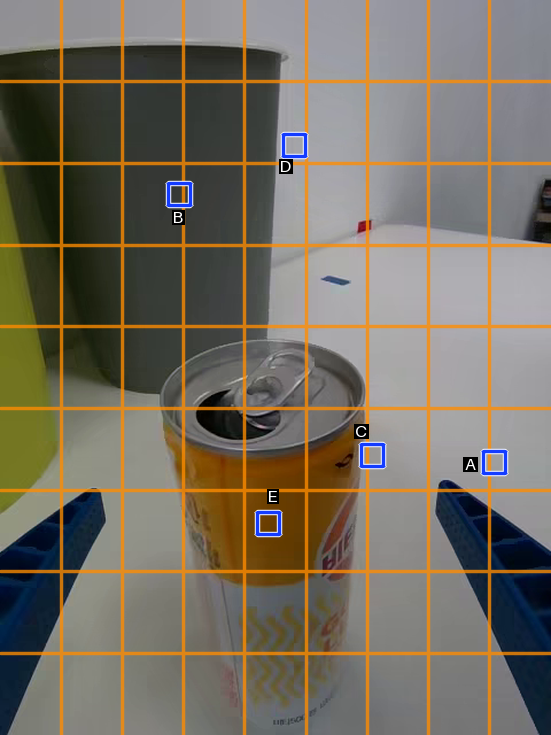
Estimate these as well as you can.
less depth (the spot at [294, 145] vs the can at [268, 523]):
the can at [268, 523]
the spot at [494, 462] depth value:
11.1 inches
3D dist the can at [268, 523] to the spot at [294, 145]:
23.1 inches
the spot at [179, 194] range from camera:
11.1 inches
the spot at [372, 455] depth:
11.4 inches
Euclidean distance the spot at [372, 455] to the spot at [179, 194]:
8.1 inches
